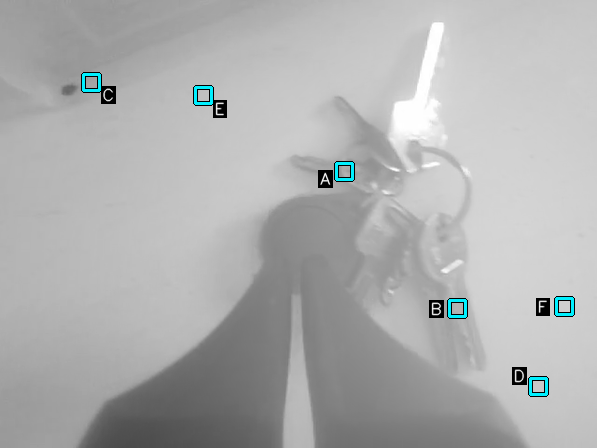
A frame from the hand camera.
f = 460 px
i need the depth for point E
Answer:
About 156 millimeters
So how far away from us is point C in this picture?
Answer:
About 153 millimeters
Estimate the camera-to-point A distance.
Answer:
About 152 millimeters
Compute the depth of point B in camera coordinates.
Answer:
About 150 millimeters
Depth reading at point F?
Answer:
About 158 millimeters
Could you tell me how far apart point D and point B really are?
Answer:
About 39 millimeters
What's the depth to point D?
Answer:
About 154 millimeters
